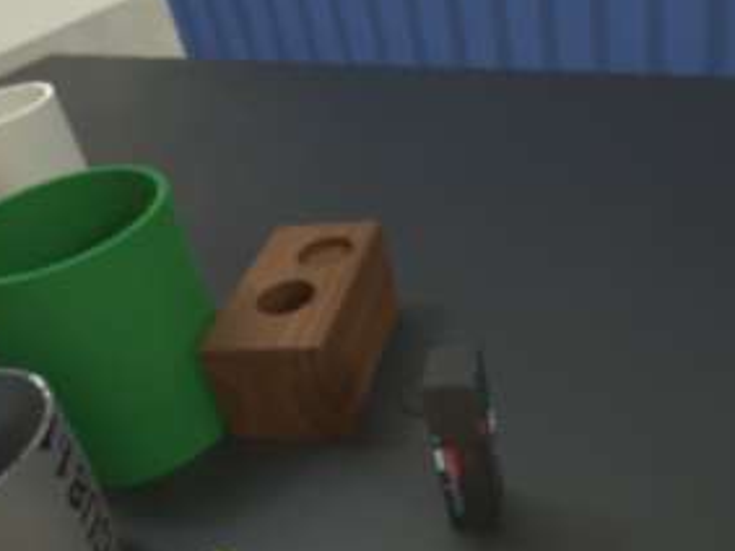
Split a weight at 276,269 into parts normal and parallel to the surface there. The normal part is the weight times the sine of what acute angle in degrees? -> 89
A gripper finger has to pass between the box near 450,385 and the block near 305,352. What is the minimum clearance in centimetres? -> 5
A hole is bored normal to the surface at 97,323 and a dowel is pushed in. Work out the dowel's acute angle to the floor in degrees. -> 0
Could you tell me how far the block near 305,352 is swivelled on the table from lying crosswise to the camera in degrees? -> 75
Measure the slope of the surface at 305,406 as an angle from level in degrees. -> 90
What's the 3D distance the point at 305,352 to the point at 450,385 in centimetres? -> 8
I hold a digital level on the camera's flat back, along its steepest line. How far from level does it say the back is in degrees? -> 60
